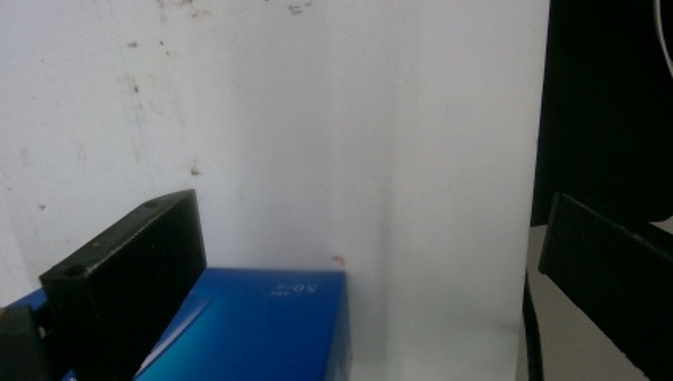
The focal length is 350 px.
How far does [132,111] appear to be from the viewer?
0.884 feet

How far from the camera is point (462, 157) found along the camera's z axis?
247 millimetres

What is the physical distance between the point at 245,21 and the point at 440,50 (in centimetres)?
13.6

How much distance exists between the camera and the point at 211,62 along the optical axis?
25.1cm

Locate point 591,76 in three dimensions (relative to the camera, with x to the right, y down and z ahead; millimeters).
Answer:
(225, -101, 302)

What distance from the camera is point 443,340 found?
0.29 m

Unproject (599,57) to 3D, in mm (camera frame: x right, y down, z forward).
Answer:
(228, -115, 296)

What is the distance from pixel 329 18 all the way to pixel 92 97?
197mm

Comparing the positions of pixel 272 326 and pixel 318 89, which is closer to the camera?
pixel 272 326

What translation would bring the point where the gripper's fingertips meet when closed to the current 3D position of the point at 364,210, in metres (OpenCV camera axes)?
(0.012, 0.008, 0.155)

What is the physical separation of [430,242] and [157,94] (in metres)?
0.24

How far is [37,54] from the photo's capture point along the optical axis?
0.27m

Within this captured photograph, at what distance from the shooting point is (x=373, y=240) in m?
0.27

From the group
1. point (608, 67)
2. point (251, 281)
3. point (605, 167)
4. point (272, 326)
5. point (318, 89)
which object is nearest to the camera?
point (272, 326)

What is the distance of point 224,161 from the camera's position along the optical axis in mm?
271

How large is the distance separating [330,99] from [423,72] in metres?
0.07

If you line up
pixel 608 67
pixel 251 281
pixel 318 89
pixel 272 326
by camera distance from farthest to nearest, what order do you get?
pixel 608 67
pixel 251 281
pixel 318 89
pixel 272 326

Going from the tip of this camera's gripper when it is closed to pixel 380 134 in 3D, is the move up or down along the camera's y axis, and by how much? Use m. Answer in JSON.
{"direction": "up", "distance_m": 0.049}

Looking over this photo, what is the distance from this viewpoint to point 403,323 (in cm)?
29.2

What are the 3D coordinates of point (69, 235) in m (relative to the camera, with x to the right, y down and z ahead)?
(-0.244, 0.041, 0.311)

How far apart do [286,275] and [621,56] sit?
13.35 inches

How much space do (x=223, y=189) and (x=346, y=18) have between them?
0.521 feet

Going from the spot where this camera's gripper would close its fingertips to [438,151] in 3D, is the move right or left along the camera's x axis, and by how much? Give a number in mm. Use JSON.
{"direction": "right", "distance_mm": 64}

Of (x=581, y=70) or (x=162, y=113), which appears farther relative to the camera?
(x=581, y=70)

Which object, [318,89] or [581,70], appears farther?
[581,70]

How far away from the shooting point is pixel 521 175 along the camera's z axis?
0.25 m

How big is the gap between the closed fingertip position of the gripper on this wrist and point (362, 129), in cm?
14.7
